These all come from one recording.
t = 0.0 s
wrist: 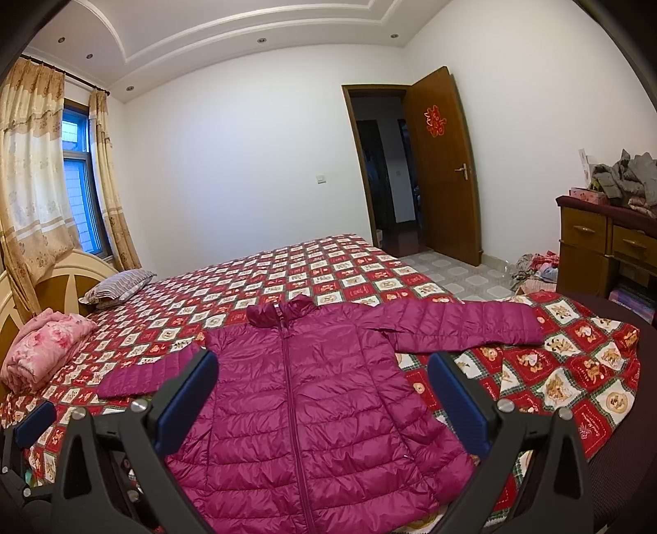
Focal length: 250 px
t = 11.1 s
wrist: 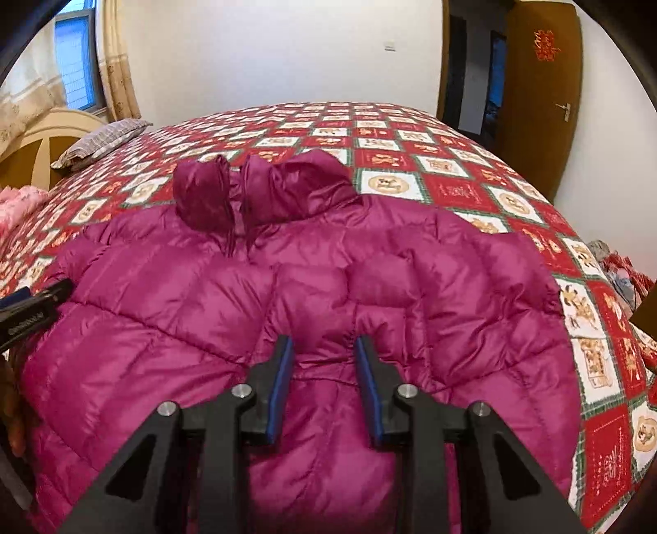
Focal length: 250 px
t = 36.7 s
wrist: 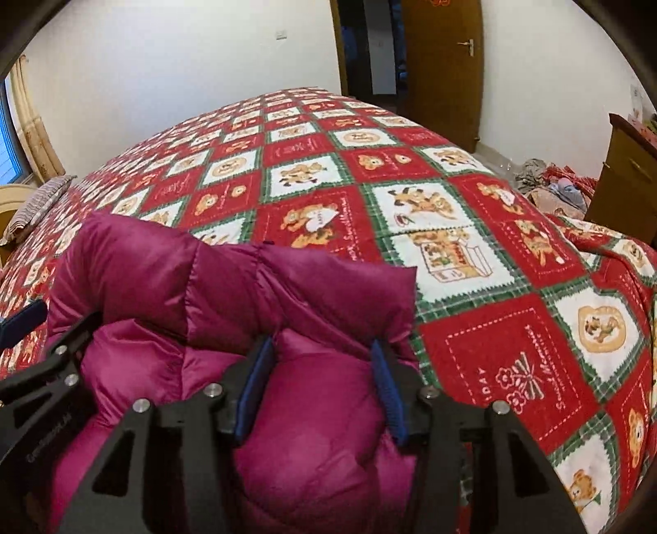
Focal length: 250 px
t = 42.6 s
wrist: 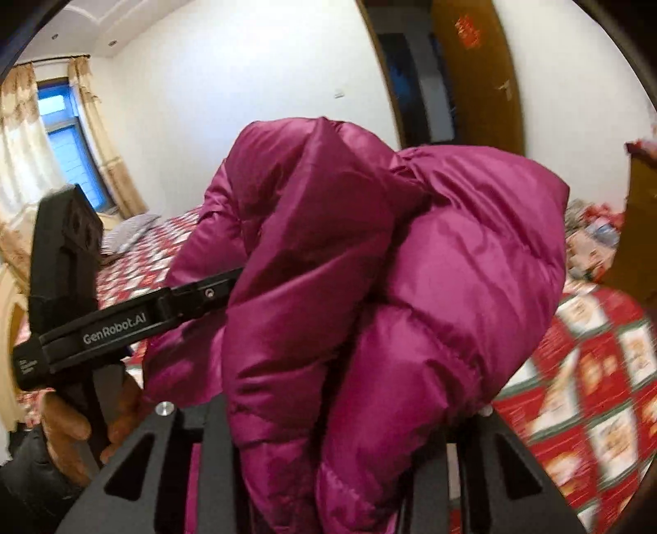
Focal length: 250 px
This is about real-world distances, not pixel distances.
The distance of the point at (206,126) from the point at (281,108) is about 0.70 m.
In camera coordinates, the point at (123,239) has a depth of 1.28 m.
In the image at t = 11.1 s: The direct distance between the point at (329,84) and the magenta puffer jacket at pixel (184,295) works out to 2.05 m.
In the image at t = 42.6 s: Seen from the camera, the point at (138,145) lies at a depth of 1.71 m.
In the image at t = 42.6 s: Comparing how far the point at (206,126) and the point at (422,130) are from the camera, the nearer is the point at (206,126).
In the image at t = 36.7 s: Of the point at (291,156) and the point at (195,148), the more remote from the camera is the point at (195,148).
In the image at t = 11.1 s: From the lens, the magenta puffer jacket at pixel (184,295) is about 0.15 m away.
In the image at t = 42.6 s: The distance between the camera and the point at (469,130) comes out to 1.89 m.
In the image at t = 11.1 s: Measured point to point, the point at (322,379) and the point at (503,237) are 0.15 m apart.
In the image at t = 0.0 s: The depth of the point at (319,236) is 2.60 m.
